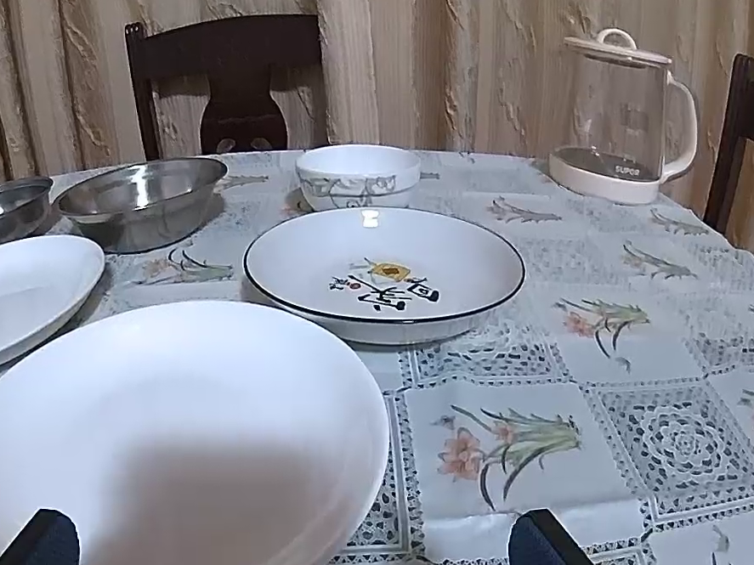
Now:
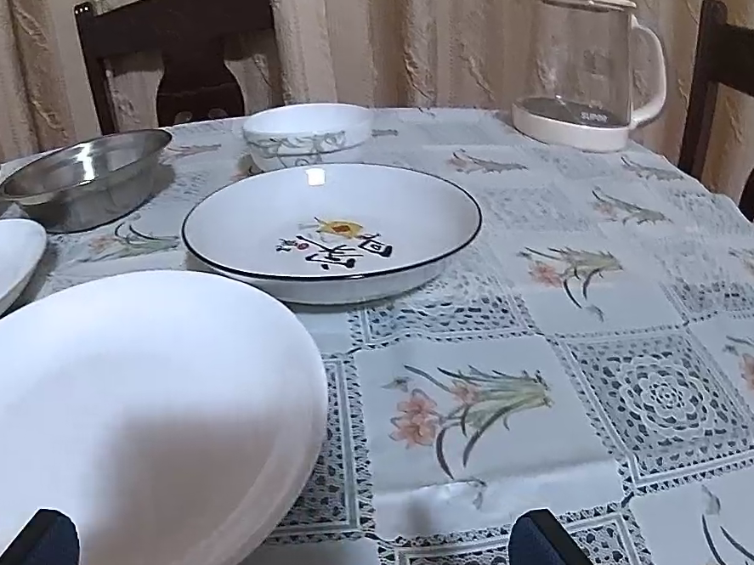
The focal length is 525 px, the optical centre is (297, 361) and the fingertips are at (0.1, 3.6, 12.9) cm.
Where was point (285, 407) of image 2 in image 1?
[346, 439]
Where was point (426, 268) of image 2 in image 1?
[473, 316]
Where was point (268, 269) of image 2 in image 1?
[325, 307]
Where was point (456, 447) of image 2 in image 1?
[497, 482]
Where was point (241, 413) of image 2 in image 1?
[302, 443]
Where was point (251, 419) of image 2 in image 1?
[312, 449]
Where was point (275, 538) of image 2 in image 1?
[336, 558]
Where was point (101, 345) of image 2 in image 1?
[163, 369]
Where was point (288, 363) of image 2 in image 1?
[349, 398]
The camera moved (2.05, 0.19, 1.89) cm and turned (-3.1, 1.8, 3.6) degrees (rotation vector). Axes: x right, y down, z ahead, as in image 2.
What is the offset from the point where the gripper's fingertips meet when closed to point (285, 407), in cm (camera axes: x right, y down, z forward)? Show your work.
In image 1: (346, 439)
Lens distortion: small
Without the rotation = (346, 439) rotated by (3.1, -1.8, -3.6) degrees = (333, 407)
Shift in x = 333 − 285 = 48 px
Pixels from centre = 333 − 297 = 36 px
Depth = (focal length × move right − pixels from centre × move ahead) ÷ shift = (525 × 2.05 − 36 × 1.89) ÷ 48 = (1076.25 − 68.04) ÷ 48 = 1008.21 ÷ 48 = 21.0 cm
Right of the camera = (x − centre x) × depth ÷ focal length = (285 − 297) × 21.0 ÷ 525 = -0.5 cm
Down from the camera = (y − centre y) × depth ÷ focal length = (407 − 361) × 21.0 ÷ 525 = 1.8 cm
Offset = (right, down, depth) − fingertips = (-0.5, 1.8, 21.0) − (0.1, 3.6, 12.9) = (-0.6, -1.8, 8.1) cm
Between the fingers? no
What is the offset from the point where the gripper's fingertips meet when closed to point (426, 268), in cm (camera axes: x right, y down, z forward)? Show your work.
In image 1: (473, 316)
Lens distortion: too large to triangulate
Estimated depth ≈ 24.3 cm
Right of the camera ≈ 6.2 cm
Down from the camera ≈ -4.5 cm
Offset = (right, down, depth) − fingertips = (6.2, -4.5, 24.3) − (0.1, 3.6, 12.9) = (6.1, -8.1, 11.4) cm
Between the fingers? no
